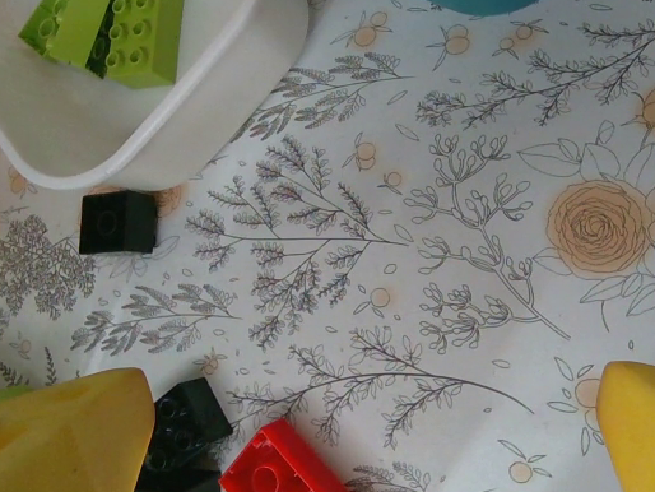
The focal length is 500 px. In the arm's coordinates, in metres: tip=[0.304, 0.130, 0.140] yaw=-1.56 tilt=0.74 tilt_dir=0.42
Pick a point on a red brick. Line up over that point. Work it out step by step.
Red brick: pixel (283, 472)
Where the gripper would land: (475, 348)
Error right in the picture ~ -0.079 m
Error up in the picture ~ -0.049 m
Picture right, in the arm's axes = (cos(yaw), sin(yaw)) = (cos(-1.56), sin(-1.56)) = (0.011, -1.000)
Picture up, in the arm's axes = (-sin(yaw), cos(yaw)) = (1.000, 0.011)
Move = error right * picture right + error up * picture up = -0.079 * (0.011, -1.000) + (-0.049) * (1.000, 0.011) = (-0.050, 0.078) m
New position = tip + move = (0.304, 0.130) + (-0.050, 0.078) = (0.254, 0.208) m
Length of the move = sqrt((-0.050)**2 + 0.078**2) = 0.093 m
Lined up before the move (within 0.02 m)? 0.093 >= 0.02, so no
